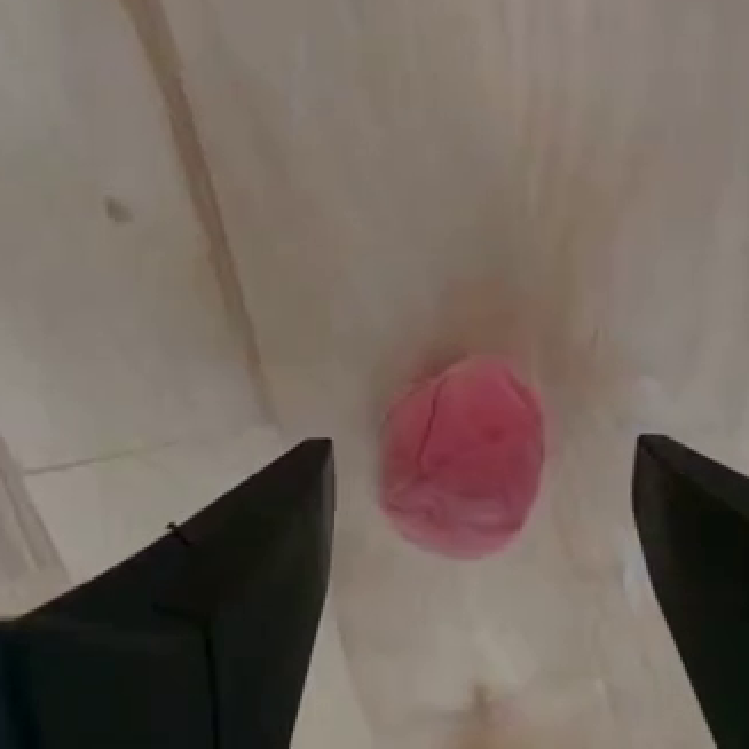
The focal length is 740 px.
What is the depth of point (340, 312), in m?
0.120
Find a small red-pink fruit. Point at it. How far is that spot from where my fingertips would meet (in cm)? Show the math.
Where the fingertips would meet: pixel (482, 466), depth ≈ 10.9 cm
Small red-pink fruit: pixel (463, 440), depth ≈ 10.8 cm
Ahead = object depth - fingertip depth = 10.8 - 10.9 = -0.1 cm
Right of the fingertips ≈ -0.3 cm
Down from the fingertips ≈ -0.4 cm
Distance = √(ahead² + right² + down²) = √((-0.1)² + (-0.3)² + (-0.4)²) = 0.5 cm
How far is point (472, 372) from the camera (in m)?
0.114
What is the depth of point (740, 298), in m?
0.126
